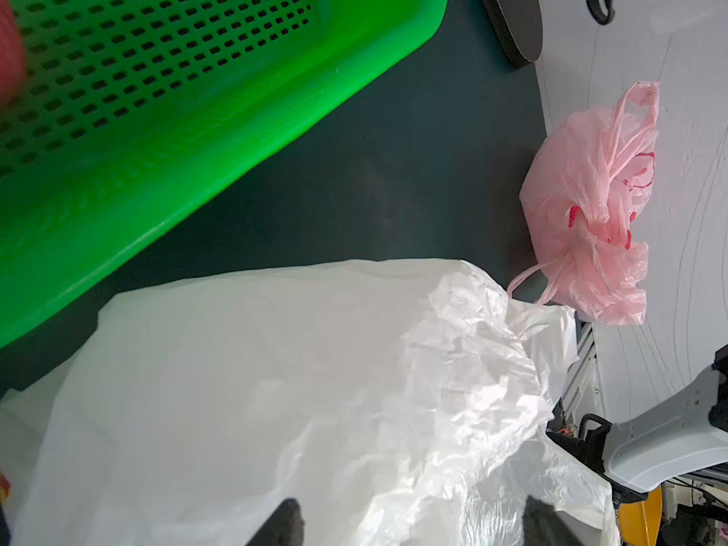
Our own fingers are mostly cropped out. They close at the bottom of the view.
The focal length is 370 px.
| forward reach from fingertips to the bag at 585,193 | 36.2 centimeters. |
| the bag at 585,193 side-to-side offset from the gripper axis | Right: 19.1 centimeters. |
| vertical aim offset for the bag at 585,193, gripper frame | Up: 1.9 centimeters. |
